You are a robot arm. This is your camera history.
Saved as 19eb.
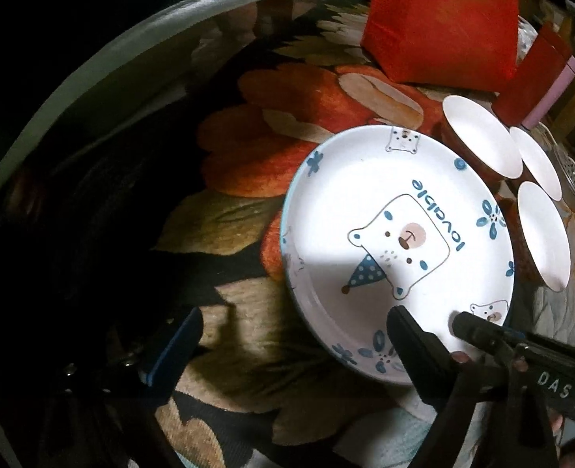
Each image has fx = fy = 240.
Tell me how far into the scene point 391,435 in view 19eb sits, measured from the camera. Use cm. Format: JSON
{"result_cm": 11.7}

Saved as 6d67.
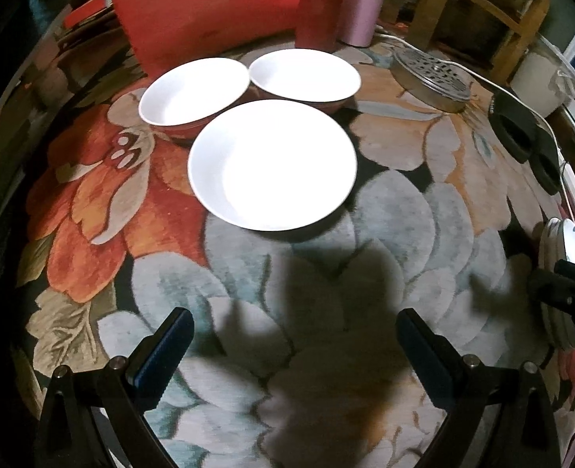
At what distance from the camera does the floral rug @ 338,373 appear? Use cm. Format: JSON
{"result_cm": 15.3}

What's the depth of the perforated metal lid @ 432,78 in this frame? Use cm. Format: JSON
{"result_cm": 24.1}

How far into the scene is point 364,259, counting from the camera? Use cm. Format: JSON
{"result_cm": 18.4}

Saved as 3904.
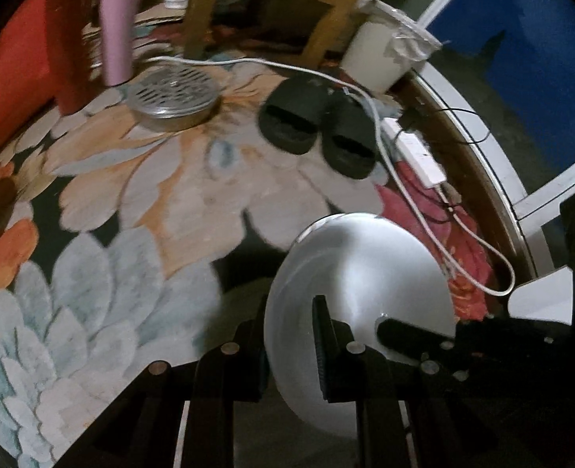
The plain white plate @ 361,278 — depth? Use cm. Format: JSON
{"result_cm": 14.2}

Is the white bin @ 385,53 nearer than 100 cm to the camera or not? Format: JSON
{"result": true}

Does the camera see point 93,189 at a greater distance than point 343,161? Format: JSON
{"result": false}

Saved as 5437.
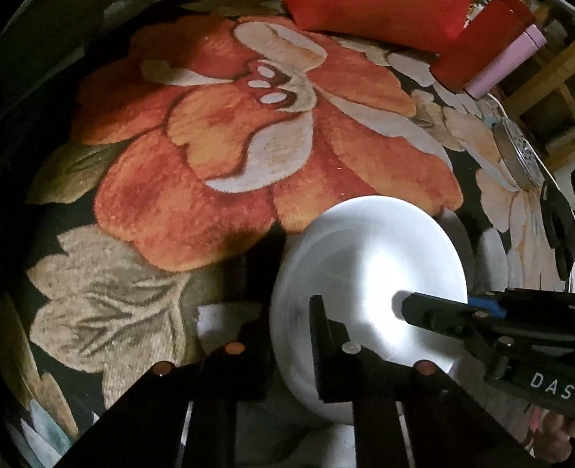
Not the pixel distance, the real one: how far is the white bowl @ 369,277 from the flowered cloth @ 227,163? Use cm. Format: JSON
{"result_cm": 11.3}

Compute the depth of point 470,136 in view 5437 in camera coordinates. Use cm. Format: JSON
{"result_cm": 24.5}

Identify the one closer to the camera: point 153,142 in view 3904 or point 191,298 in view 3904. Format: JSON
{"result": "point 191,298 in view 3904"}

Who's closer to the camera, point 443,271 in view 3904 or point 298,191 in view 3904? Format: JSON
{"result": "point 298,191 in view 3904"}

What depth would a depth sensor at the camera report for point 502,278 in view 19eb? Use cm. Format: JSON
{"result_cm": 13.0}

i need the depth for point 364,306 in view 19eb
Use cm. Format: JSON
{"result_cm": 14.6}

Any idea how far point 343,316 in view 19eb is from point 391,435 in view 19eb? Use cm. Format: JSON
{"result_cm": 10.3}

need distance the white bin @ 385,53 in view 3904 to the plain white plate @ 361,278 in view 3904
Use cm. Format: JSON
{"result_cm": 60.9}

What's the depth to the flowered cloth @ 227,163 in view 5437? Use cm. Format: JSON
{"result_cm": 15.0}

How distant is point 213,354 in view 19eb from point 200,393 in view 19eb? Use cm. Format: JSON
{"result_cm": 3.0}

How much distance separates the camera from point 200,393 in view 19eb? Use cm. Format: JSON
{"result_cm": 13.0}

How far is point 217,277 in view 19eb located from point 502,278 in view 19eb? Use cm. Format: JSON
{"result_cm": 21.5}

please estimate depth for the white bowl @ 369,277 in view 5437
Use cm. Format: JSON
{"result_cm": 13.5}

